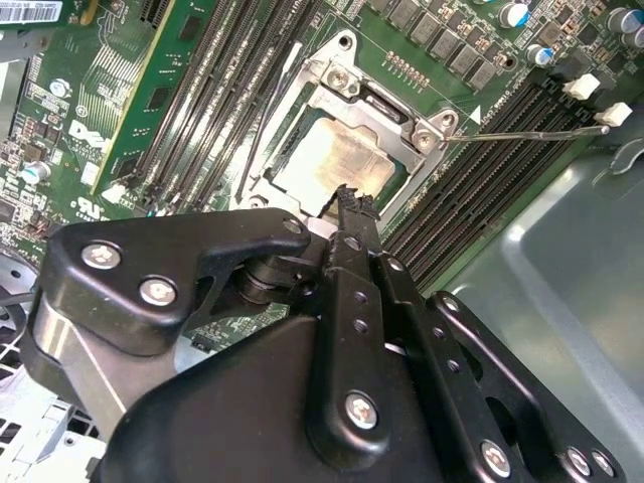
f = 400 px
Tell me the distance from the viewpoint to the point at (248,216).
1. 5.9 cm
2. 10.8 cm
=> 2
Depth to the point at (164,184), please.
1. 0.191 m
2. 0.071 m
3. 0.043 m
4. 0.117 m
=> 1
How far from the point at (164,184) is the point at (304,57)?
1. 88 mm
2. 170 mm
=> 1
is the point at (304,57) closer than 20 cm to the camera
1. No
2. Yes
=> 2
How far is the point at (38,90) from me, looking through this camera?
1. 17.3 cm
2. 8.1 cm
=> 1
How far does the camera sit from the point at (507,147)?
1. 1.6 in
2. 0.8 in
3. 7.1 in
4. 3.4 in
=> 3
